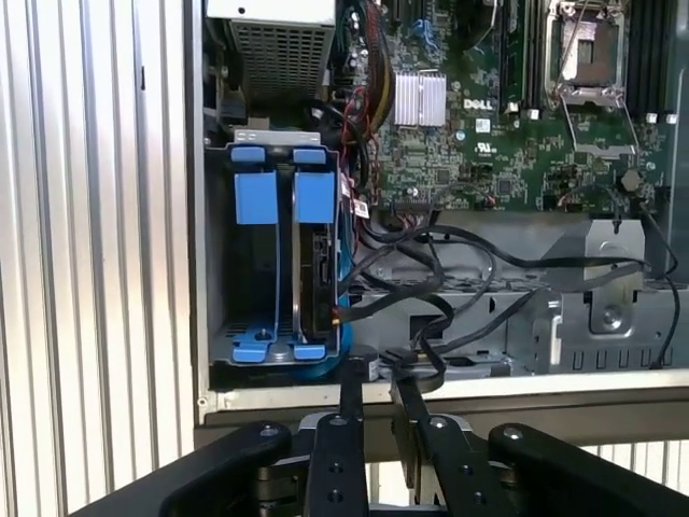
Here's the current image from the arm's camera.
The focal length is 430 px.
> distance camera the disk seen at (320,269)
around 9 in
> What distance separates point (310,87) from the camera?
around 12 in
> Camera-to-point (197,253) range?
around 8 in
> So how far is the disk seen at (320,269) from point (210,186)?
around 3 in
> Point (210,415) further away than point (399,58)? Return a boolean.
false
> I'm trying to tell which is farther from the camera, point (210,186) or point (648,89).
point (648,89)
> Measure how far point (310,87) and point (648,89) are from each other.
around 12 in
